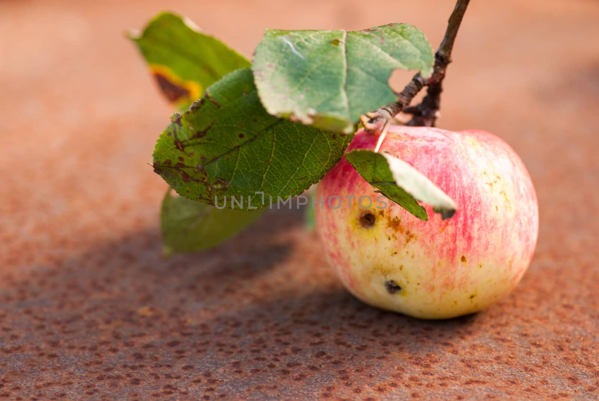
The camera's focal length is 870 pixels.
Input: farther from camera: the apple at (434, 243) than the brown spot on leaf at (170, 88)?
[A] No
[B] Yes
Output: [A]
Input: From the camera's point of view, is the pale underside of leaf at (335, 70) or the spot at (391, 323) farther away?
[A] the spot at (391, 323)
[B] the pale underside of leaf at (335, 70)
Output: [A]
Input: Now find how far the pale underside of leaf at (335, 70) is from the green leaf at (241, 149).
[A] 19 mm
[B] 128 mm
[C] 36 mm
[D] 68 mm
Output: [C]
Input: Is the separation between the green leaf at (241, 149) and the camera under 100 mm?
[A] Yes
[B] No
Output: [B]
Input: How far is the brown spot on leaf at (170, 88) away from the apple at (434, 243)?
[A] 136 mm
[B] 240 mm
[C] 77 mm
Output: [A]
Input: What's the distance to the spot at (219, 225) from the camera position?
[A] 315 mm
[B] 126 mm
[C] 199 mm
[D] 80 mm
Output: [A]
